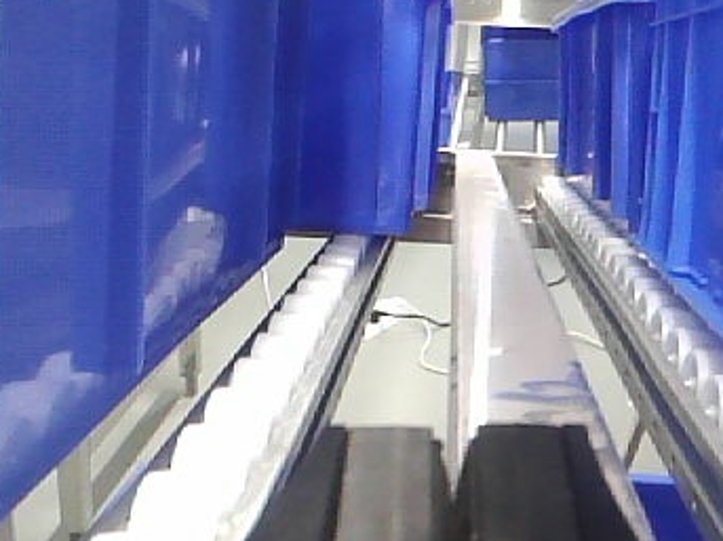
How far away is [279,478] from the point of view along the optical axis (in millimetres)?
326

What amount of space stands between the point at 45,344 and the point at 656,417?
271 millimetres

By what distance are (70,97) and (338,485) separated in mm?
190

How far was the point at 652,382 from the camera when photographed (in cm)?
46.4

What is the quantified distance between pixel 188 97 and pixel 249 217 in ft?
0.453

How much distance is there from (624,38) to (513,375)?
1.239 feet

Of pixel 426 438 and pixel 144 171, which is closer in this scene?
pixel 426 438

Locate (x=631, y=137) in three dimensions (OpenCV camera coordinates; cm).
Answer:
(16.5, -8.1, 62.4)

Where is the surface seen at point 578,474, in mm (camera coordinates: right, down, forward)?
(20, 19, 96)

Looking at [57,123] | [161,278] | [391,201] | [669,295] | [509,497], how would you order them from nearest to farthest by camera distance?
[509,497] → [57,123] → [161,278] → [669,295] → [391,201]

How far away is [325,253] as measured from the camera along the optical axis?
608mm

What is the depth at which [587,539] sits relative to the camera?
0.087 metres

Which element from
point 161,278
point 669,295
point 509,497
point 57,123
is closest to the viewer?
point 509,497

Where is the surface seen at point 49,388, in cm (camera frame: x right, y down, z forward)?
(-7.8, 2.9, 27.1)

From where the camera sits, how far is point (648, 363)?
468 mm

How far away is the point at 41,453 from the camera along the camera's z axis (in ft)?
0.878

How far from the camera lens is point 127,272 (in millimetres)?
312

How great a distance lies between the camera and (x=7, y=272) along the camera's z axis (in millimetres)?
235

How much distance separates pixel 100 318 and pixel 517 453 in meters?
0.225

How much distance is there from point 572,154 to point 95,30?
692mm

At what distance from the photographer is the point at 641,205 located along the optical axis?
570 millimetres

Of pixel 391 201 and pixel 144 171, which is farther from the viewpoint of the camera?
pixel 391 201

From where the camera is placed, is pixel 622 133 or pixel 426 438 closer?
pixel 426 438
